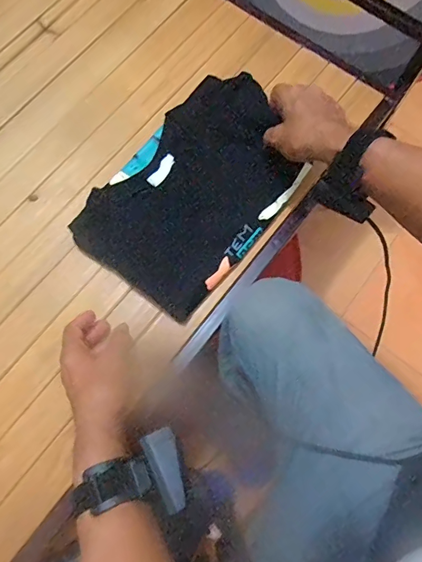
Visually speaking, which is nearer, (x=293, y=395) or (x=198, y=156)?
(x=293, y=395)

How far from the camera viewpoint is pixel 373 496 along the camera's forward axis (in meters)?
0.427

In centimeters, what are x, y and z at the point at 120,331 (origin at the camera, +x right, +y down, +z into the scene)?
(-10.1, 5.6, 46.8)

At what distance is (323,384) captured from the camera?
44.9 centimetres

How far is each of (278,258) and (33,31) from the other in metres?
0.626

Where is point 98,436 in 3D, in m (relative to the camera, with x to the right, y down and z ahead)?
(-0.097, 0.135, 0.364)

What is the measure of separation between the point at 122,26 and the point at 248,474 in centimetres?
69.7

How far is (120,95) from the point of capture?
611 millimetres

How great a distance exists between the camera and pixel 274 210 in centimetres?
56.3

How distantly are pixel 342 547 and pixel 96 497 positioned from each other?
25.0cm

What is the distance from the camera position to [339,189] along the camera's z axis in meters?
0.487

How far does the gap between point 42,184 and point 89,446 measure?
14.82 inches

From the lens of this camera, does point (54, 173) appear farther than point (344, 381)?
Yes

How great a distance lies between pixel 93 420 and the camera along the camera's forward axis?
1.217 ft

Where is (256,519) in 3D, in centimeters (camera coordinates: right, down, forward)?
(4.6, 24.5, 43.1)

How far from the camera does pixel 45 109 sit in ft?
1.952

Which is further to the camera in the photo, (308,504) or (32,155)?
(32,155)

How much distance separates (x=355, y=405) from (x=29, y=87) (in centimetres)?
62.9

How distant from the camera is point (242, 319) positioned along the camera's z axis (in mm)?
481

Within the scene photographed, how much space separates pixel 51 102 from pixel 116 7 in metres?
0.241

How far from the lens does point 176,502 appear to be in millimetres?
348
